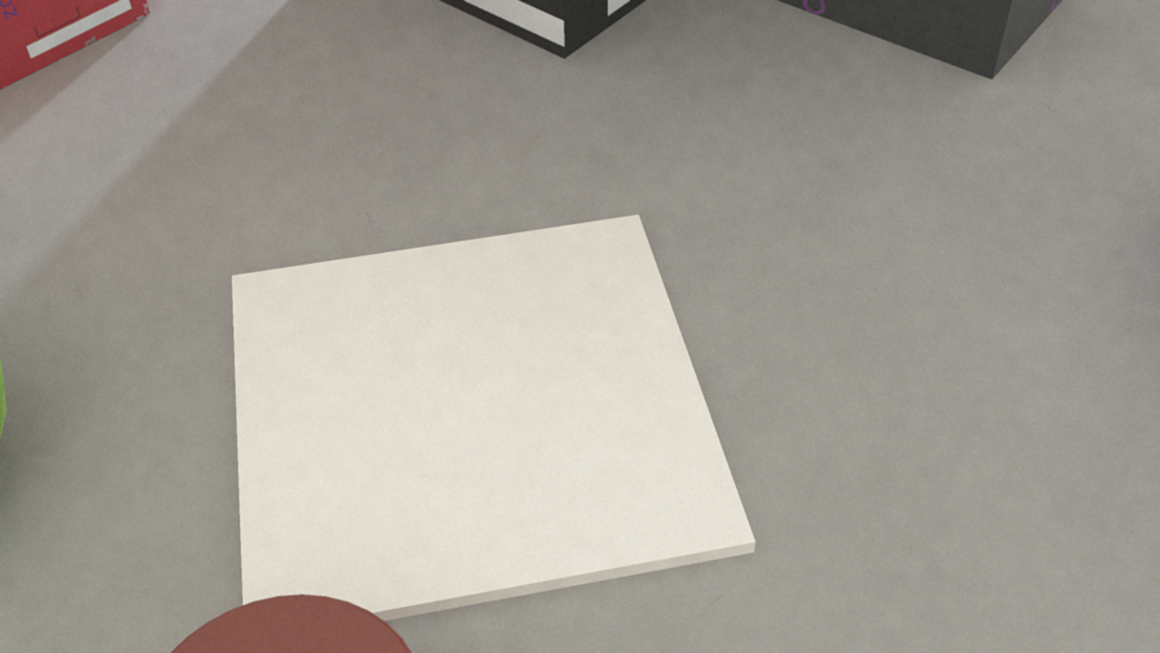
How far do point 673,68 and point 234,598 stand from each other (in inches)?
8.30

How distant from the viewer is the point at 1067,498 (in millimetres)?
291

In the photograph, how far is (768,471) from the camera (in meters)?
0.30

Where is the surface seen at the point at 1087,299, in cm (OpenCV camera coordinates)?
(12.7, -0.7, 33.3)

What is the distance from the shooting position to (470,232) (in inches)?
13.94

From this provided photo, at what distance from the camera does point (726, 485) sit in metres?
0.29

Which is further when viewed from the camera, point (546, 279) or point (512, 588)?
point (546, 279)

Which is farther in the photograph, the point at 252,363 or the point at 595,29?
the point at 595,29

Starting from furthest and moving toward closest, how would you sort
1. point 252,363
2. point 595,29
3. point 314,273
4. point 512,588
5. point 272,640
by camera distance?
point 595,29
point 314,273
point 252,363
point 512,588
point 272,640

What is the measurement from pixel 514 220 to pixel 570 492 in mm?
95

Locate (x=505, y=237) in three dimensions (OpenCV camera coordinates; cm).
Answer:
(-2.0, -2.3, 34.7)

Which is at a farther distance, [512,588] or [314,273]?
[314,273]

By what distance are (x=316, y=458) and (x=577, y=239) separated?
0.09 meters

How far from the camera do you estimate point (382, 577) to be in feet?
0.90

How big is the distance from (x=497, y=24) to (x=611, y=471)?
0.18m

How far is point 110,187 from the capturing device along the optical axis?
1.213 feet

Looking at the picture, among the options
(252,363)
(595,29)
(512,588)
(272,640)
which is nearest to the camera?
(272,640)

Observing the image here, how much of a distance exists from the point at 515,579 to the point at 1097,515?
12.7 cm

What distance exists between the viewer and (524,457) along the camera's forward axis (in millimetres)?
296

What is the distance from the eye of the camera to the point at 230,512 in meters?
0.29

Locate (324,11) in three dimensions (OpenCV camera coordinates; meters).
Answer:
(-0.082, -0.102, 0.429)

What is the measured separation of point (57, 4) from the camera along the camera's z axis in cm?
40.2

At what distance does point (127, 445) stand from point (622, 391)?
11.5 cm
